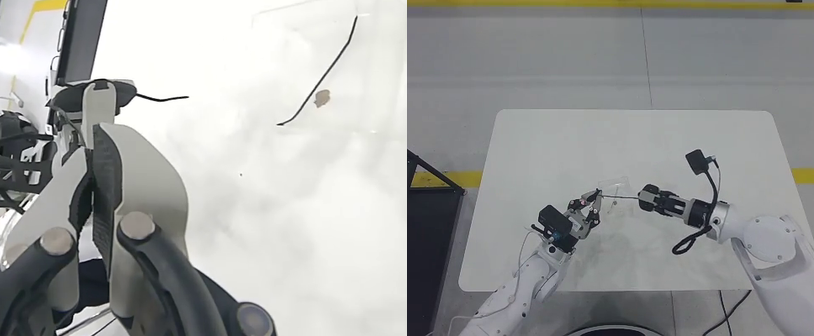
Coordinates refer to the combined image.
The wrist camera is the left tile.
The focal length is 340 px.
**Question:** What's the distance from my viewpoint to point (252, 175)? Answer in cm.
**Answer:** 34.2 centimeters

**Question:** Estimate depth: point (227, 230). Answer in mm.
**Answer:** 361 millimeters

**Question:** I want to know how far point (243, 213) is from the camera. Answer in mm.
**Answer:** 348 millimeters

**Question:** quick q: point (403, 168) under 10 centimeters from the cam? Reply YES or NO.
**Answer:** NO

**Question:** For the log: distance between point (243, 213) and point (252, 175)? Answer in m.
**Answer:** 0.036 meters

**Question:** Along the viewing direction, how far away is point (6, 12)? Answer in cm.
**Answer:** 291.5 centimeters

